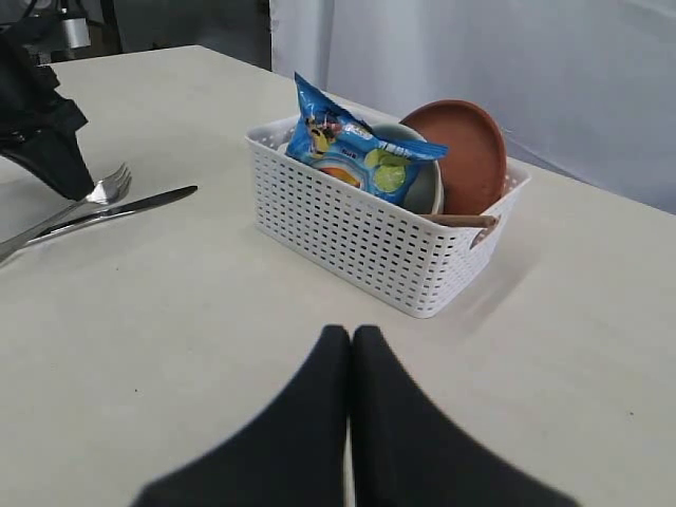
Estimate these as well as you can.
Depth comparison of the spot at pixel (221, 167) and the spot at pixel (294, 319): the farther is the spot at pixel (221, 167).
The segment joining the spot at pixel (613, 45) and the spot at pixel (251, 277) has a length of six hundred eighty-one millimetres.
The spot at pixel (613, 45) sits seven hundred ninety millimetres from the camera.
In camera coordinates, the spot at pixel (71, 179) has a depth of four hundred thirteen millimetres.
The spot at pixel (31, 98) is at a depth of three hundred seventy-four millimetres.
In this image, the depth of the spot at pixel (251, 277) is roughly four hundred thirty-five millimetres.
